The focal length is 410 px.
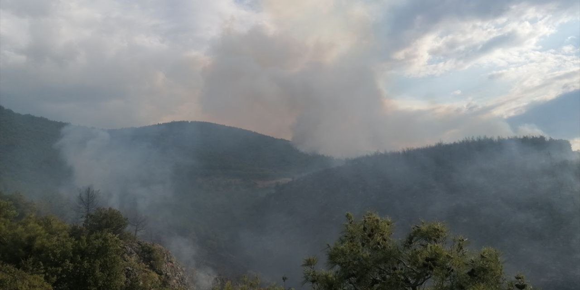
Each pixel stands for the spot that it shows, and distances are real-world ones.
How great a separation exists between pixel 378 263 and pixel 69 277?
75.8 ft

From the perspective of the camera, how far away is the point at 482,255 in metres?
12.1

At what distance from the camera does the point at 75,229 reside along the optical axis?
4284cm

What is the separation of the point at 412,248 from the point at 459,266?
2.37 meters

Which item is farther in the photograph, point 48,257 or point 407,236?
point 48,257

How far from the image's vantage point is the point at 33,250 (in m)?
30.8

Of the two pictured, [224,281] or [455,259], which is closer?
[455,259]

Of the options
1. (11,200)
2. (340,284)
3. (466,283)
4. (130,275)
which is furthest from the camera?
(11,200)

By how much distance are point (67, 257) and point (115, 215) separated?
2345 cm

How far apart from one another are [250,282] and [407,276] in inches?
768

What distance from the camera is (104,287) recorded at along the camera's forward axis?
2830cm

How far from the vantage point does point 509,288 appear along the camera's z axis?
12164 mm

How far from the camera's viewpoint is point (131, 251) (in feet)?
137

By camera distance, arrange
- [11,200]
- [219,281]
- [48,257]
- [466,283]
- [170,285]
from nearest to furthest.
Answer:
[466,283] → [48,257] → [170,285] → [11,200] → [219,281]

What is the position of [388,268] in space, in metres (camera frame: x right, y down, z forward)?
(3.24, 4.06, 13.62)

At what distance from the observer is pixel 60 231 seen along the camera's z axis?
38.3 meters

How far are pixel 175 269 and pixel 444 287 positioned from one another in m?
38.0

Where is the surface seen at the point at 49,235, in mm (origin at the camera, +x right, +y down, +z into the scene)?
(-20602, 7748, 35375)

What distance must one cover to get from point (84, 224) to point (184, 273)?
1351 centimetres

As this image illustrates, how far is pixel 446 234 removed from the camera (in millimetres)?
13586

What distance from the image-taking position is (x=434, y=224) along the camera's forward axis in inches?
541

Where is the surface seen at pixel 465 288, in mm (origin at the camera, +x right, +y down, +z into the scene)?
(4939, 4057, 11641)

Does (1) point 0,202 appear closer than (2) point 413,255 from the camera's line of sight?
No
